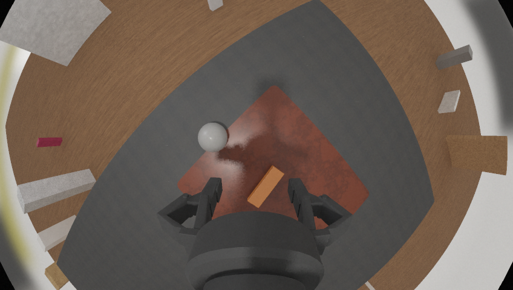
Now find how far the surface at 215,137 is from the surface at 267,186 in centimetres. 14 cm
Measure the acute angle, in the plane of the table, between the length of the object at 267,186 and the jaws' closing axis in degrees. 54°
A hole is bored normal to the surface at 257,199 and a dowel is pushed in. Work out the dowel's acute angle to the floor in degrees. 90°
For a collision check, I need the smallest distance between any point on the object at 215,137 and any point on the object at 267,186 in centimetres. 10 cm
